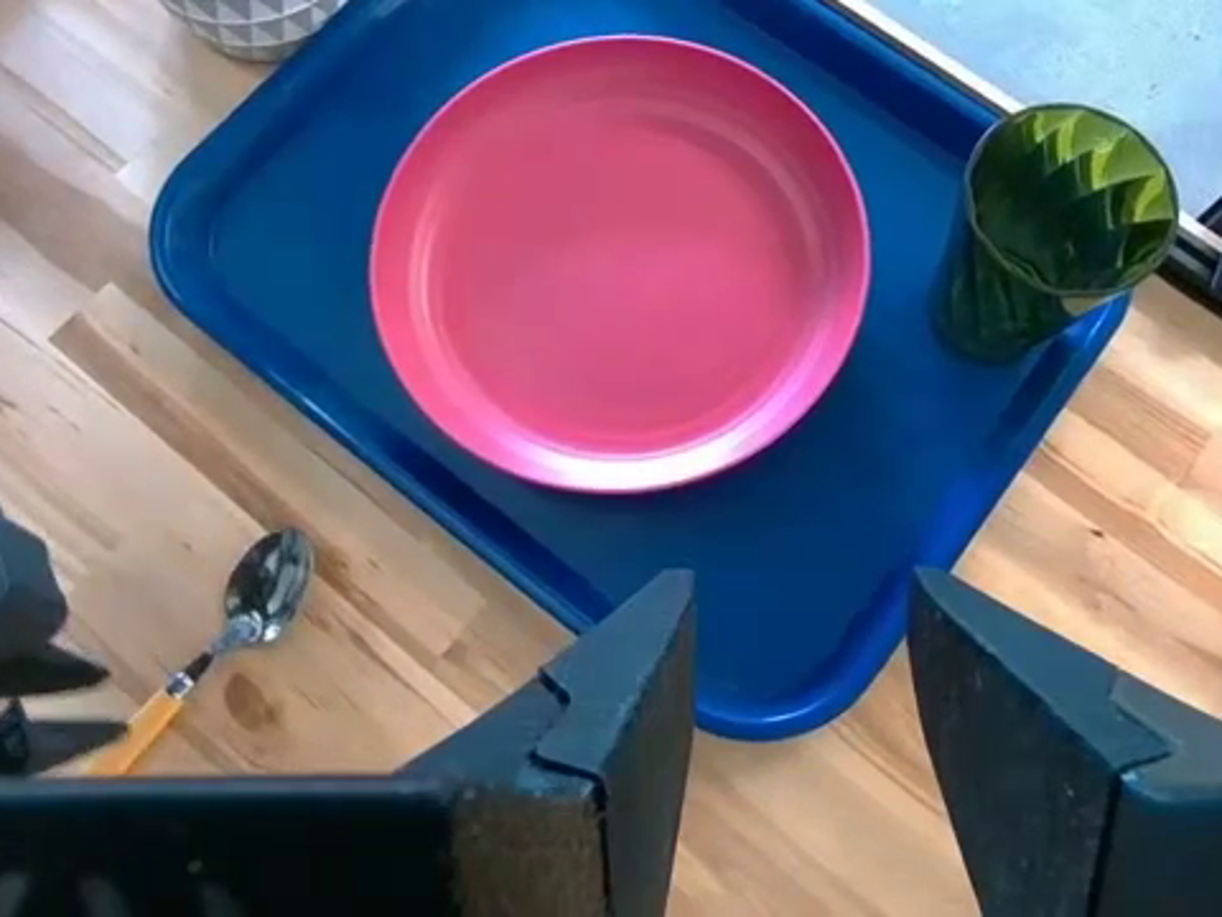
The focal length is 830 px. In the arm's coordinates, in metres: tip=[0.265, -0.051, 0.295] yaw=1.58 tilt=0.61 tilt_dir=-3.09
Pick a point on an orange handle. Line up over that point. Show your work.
Orange handle: at (154, 717)
Where the gripper would land: (775, 654)
Gap right in the picture ~ -0.301 m
Gap up in the picture ~ -0.032 m
Picture right, in the arm's axes = (cos(yaw), sin(yaw)) = (cos(1.58), sin(1.58)) = (-0.009, 1.000)
Picture up, in the arm's axes = (-sin(yaw), cos(yaw)) = (-1.000, -0.009)
Move = gap right * picture right + gap up * picture up = -0.301 * (-0.009, 1.000) + (-0.032) * (-1.000, -0.009) = (0.035, -0.301) m
Target = tip + move = (0.265, -0.051) + (0.035, -0.301) = (0.300, -0.352) m
Length of the move = sqrt(0.035**2 + (-0.301)**2) = 0.303 m
Lined up to begin with (within 0.02 m)? 0.303 >= 0.02, so no
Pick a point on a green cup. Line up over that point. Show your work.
Green cup: at (1065, 227)
Where the gripper would land: (775, 654)
Gap right in the picture ~ 0.143 m
Gap up in the picture ~ 0.203 m
Picture right, in the arm's axes = (cos(yaw), sin(yaw)) = (cos(1.58), sin(1.58)) = (-0.009, 1.000)
Picture up, in the arm's axes = (-sin(yaw), cos(yaw)) = (-1.000, -0.009)
Move = gap right * picture right + gap up * picture up = 0.143 * (-0.009, 1.000) + 0.203 * (-1.000, -0.009) = (-0.204, 0.141) m
Target = tip + move = (0.265, -0.051) + (-0.204, 0.141) = (0.061, 0.090) m
Length of the move = sqrt((-0.204)**2 + 0.141**2) = 0.248 m
Lined up to begin with (within 0.02 m)? 0.248 >= 0.02, so no
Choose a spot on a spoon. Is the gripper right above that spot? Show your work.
Spoon: at (268, 582)
Where the gripper would land: (775, 654)
Gap right in the picture ~ -0.251 m
Gap up in the picture ~ 0.032 m
Picture right, in the arm's axes = (cos(yaw), sin(yaw)) = (cos(1.58), sin(1.58)) = (-0.009, 1.000)
Picture up, in the arm's axes = (-sin(yaw), cos(yaw)) = (-1.000, -0.009)
Move = gap right * picture right + gap up * picture up = -0.251 * (-0.009, 1.000) + 0.032 * (-1.000, -0.009) = (-0.030, -0.251) m
Target = tip + move = (0.265, -0.051) + (-0.030, -0.251) = (0.235, -0.302) m
Length of the move = sqrt((-0.030)**2 + (-0.251)**2) = 0.253 m
Lined up (within 0.02 m)? 0.253 >= 0.02, so no
